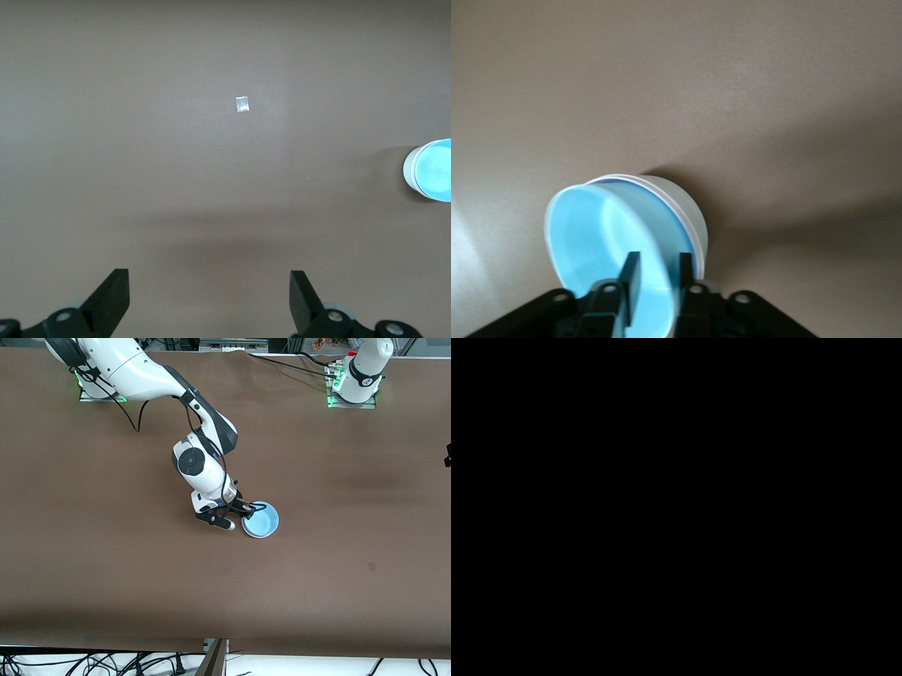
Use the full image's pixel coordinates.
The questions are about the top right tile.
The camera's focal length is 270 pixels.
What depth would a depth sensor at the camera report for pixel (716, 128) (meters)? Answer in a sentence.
Pixel (716, 128) sits about 0.202 metres away.
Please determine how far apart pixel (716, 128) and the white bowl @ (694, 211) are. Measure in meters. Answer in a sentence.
I'd say 0.064 metres.
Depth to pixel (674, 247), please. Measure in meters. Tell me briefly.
Roughly 0.163 metres.
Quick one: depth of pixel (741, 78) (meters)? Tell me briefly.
0.189 metres, roughly.
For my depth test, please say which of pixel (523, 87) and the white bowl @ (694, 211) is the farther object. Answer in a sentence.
Pixel (523, 87) is further.
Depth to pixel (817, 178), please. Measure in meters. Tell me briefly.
Estimated at 0.180 metres.
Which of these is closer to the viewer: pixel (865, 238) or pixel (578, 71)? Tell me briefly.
Pixel (865, 238), by the look of it.
